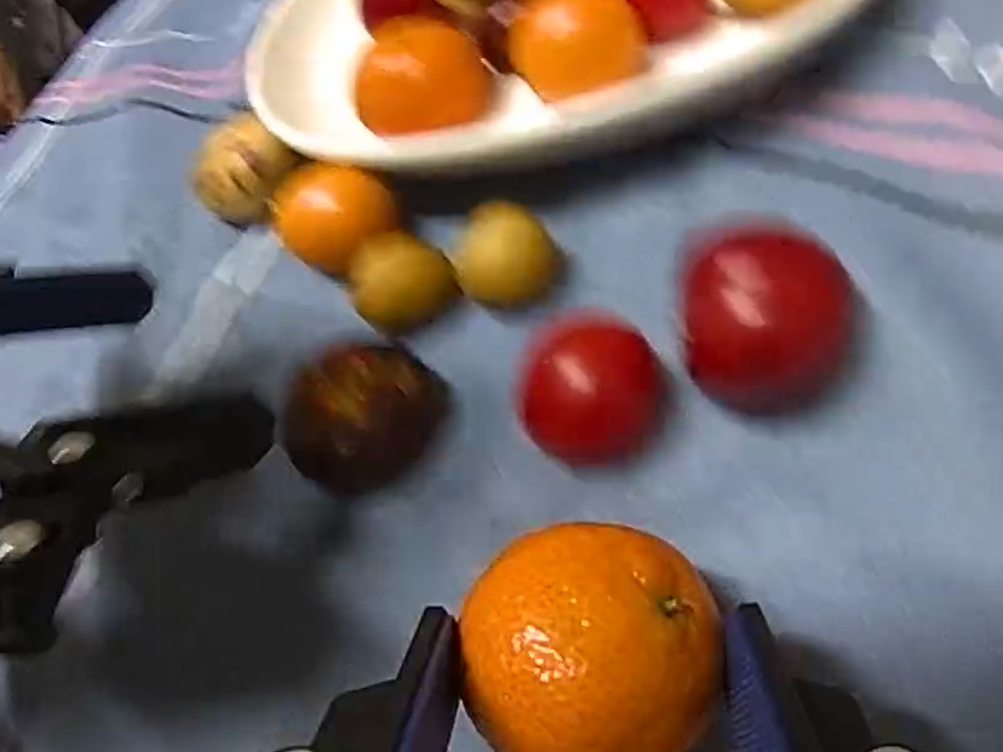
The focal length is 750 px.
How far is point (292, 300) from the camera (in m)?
0.225
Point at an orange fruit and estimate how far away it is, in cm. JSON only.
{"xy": [590, 632], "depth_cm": 10.7}
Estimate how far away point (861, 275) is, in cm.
16.9
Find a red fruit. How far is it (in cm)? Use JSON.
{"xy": [764, 299], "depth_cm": 14.0}
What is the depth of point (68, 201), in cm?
31.6
